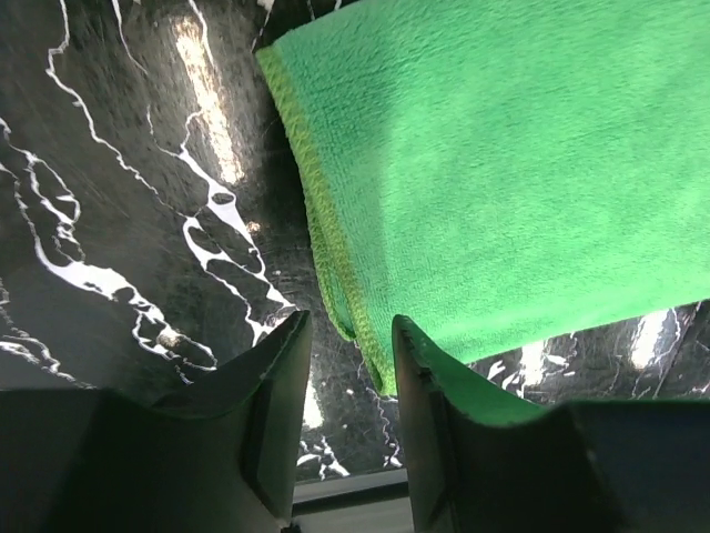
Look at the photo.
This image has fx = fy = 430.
Range to the surface at (572, 243)? (in inches) Leave out the unit.
6.5
In this photo, does the surface at (128, 131) lie less than 8.7 inches from the point the shot was taken from? (yes/no)
Yes.
dist the surface at (469, 394) to the surface at (108, 379)? (in inches) Leave out the unit.
7.3
What's the z-distance of the surface at (108, 379) from the camera? (in inches) Leave out the unit.
7.9
Who is nearer to the camera, the surface at (363, 118) or the surface at (232, 215)?
surface at (363, 118)
Do you think the surface at (469, 394) or the surface at (510, 150) is closer to the camera?
surface at (469, 394)
Calculate the distance from the surface at (363, 118) to the surface at (510, 150). (in inches) Leave out the unit.
2.0
Now find how far the surface at (232, 215) is from the surface at (572, 243). (in inches) Leave out the unit.
5.1
